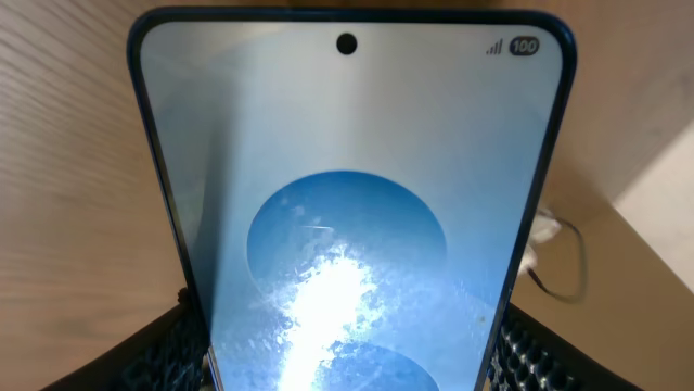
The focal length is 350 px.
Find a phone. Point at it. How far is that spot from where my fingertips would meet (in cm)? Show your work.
Where the fingertips would meet: pixel (346, 320), depth ≈ 9.5 cm
Phone: pixel (352, 126), depth ≈ 6.4 cm
Forward = object depth − fingertip depth = 6.4 − 9.5 = -3.1 cm
Right of the fingertips ≈ 0.2 cm
Down from the fingertips ≈ -4.6 cm
Distance = √(forward² + right² + down²) = √((-3.1)² + 0.2² + (-4.6)²) = 5.6 cm
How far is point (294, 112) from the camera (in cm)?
6.3
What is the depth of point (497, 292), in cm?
8.1
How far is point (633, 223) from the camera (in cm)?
83.1
